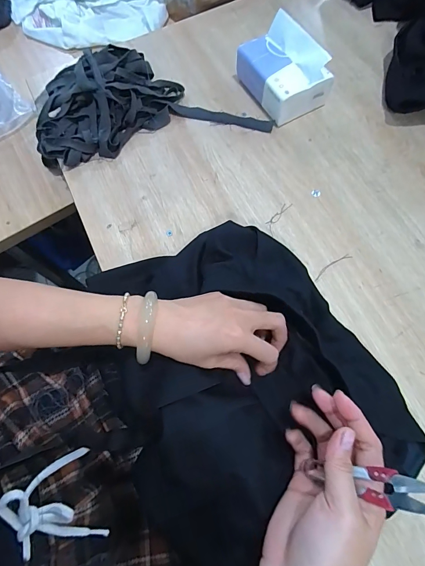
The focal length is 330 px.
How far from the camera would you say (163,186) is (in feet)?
1.48

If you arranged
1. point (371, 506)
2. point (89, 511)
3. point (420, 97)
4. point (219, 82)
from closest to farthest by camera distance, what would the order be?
point (371, 506) < point (89, 511) < point (420, 97) < point (219, 82)

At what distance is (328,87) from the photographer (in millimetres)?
456

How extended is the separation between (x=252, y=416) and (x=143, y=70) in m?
0.49

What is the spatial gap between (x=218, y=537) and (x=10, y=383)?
25.9cm

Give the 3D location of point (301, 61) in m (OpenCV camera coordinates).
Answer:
(0.119, -0.299, 0.429)

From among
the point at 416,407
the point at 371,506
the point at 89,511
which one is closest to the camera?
the point at 371,506

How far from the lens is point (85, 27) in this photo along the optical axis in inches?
22.91

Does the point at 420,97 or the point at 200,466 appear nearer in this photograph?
the point at 200,466

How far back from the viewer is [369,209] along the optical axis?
442 mm

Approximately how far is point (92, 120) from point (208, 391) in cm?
39.7

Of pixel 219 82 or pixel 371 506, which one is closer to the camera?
pixel 371 506

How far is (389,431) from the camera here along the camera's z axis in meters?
0.34

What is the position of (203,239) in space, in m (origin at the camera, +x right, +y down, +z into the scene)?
(-0.012, -0.055, 0.402)

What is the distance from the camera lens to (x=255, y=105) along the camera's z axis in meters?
0.48

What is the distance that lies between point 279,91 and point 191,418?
16.54 inches

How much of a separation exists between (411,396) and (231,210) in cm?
29.3

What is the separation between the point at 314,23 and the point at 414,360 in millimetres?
549

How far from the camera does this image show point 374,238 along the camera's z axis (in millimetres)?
431

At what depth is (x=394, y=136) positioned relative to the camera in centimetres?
48.1

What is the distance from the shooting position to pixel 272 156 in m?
0.47

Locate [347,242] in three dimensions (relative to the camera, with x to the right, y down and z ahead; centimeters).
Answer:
(17.0, -5.4, 42.9)

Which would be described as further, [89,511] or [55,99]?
[55,99]
